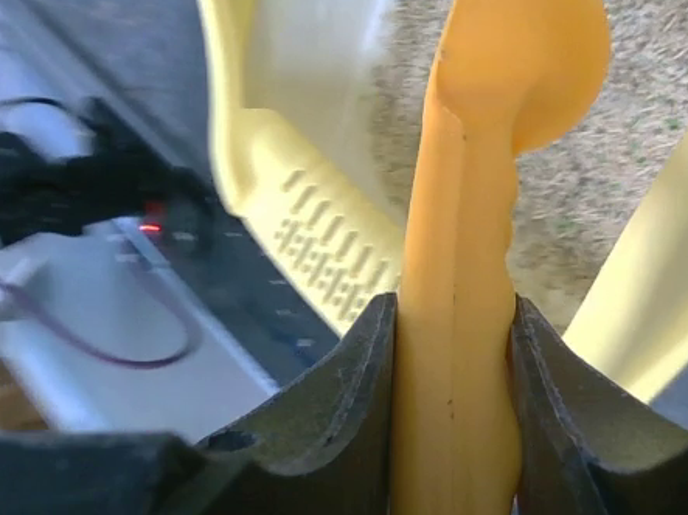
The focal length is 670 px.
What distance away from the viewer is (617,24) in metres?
0.291

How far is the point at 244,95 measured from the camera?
37.0cm

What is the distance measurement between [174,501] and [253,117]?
13.94 inches

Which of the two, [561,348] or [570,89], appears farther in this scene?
[570,89]

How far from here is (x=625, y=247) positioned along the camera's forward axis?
0.187 meters

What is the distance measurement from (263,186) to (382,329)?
10.69 inches

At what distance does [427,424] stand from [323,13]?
12.93 inches

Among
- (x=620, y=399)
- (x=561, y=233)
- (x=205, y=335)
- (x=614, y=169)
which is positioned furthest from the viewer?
(x=205, y=335)

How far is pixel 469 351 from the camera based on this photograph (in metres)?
0.119

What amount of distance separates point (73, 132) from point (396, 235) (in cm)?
52.0

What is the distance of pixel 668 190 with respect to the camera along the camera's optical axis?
0.170 m

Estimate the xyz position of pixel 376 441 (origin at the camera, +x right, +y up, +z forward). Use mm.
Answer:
(5, -25, 93)

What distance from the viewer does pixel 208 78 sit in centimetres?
55.5

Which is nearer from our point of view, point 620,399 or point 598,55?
point 620,399

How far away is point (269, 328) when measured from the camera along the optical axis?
0.585 m

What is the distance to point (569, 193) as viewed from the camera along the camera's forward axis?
337mm

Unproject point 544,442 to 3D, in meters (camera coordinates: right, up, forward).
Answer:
(0.023, -0.021, 0.074)
